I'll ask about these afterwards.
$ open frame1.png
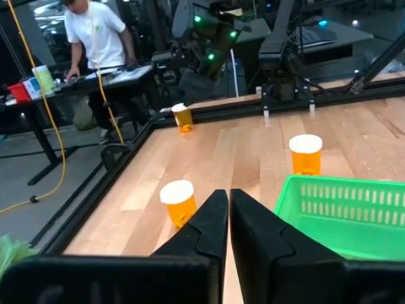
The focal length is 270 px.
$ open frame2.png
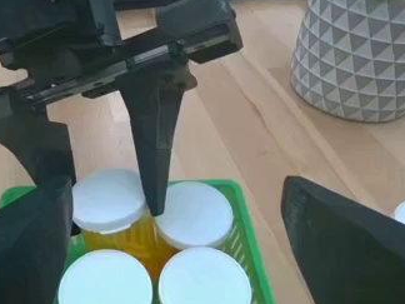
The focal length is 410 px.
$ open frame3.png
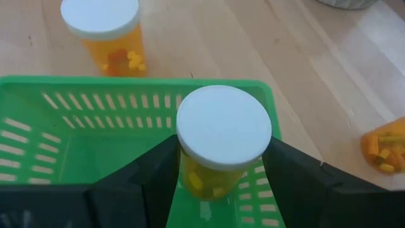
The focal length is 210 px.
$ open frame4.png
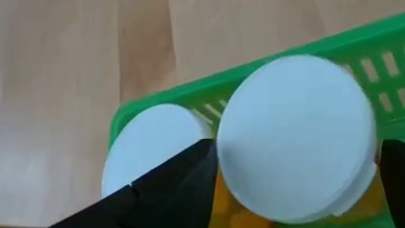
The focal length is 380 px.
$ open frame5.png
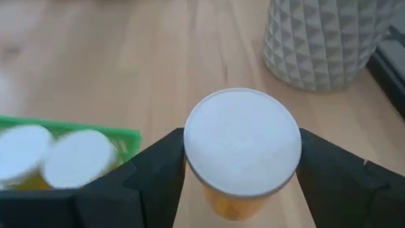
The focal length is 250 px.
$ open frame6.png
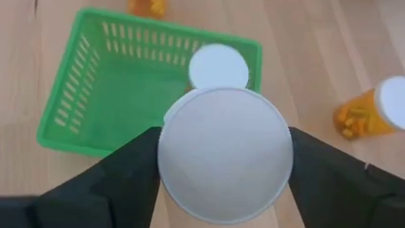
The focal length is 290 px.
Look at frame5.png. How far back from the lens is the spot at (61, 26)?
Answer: 40.8 centimetres
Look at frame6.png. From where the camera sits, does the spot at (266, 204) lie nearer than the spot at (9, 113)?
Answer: Yep
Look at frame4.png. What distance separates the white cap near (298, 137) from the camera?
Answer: 9.8 centimetres
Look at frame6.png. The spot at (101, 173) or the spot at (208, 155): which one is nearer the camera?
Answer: The spot at (101, 173)
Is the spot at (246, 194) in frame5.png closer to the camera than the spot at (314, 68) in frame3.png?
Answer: Yep
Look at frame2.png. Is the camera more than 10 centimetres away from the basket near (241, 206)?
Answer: Yep
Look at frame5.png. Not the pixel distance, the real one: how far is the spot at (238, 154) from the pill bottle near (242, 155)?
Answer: 0.2 centimetres
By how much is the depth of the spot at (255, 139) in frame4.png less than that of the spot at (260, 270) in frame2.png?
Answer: 11.6 centimetres
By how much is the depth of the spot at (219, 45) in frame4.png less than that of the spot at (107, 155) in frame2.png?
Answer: 13.3 centimetres
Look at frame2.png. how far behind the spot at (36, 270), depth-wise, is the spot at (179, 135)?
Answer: 30.7 centimetres
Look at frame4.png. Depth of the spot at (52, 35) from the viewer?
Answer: 33.6 centimetres
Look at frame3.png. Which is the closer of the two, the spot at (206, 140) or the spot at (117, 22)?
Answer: The spot at (206, 140)
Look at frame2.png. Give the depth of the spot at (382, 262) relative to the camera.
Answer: 7.6 centimetres
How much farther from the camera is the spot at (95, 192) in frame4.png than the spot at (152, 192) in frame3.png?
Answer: 17.8 centimetres
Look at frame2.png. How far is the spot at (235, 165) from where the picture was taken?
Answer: 36.0 centimetres
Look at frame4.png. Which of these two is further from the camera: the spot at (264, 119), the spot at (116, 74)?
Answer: The spot at (116, 74)
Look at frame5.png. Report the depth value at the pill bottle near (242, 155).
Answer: 9.1 centimetres
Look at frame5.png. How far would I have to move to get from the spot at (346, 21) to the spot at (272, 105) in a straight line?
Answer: 17.9 centimetres
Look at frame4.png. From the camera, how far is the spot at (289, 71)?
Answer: 10.5 centimetres
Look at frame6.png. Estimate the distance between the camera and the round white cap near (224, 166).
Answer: 9.2 centimetres
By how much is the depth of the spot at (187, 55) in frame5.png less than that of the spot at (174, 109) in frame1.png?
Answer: 33.7 centimetres
